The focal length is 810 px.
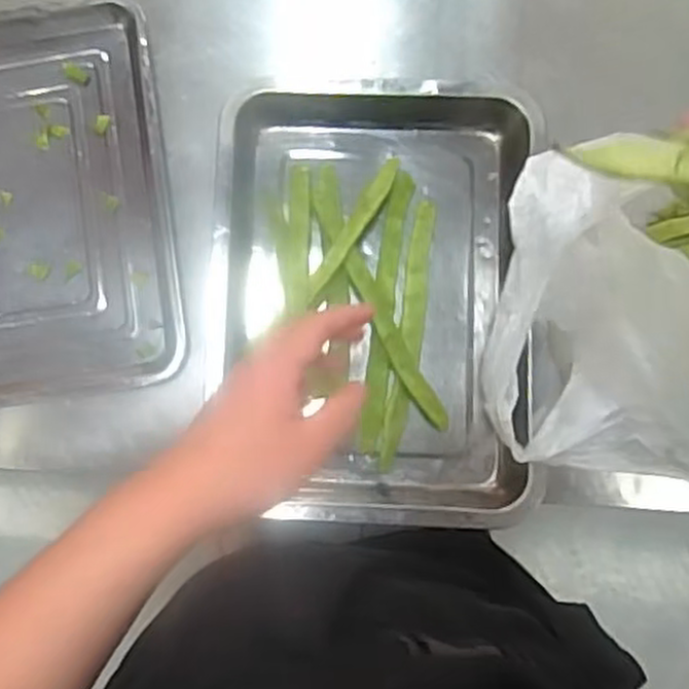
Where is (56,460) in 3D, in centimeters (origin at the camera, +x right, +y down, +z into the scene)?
(-25.1, 10.1, 69.3)

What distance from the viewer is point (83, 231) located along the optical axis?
691 millimetres

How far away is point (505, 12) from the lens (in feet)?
2.340

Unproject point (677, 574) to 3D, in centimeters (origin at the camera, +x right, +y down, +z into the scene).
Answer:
(58.0, 40.1, 147.7)

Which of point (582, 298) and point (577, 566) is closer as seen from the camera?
point (582, 298)

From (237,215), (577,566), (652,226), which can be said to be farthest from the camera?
(577,566)

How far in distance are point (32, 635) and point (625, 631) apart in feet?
4.298

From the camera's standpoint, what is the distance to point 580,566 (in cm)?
146.3

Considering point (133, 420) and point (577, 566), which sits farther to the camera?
point (577, 566)

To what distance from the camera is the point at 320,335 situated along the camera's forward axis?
1.536 ft

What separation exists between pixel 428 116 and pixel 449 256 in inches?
4.78

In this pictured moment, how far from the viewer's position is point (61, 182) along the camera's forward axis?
69.3cm

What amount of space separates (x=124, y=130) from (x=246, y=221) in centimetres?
14.5

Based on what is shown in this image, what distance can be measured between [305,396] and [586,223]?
0.256 m

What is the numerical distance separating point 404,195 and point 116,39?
29.4cm

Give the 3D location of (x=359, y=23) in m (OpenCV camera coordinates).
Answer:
(0.013, -0.284, 0.708)

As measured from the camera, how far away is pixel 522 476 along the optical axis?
2.078 feet

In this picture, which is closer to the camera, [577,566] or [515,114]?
[515,114]

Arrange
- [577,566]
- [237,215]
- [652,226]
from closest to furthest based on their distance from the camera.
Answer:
[652,226], [237,215], [577,566]

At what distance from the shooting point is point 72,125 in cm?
69.7

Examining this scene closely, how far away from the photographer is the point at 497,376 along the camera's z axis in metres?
0.621

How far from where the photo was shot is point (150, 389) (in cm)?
67.2

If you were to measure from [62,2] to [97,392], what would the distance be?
346mm
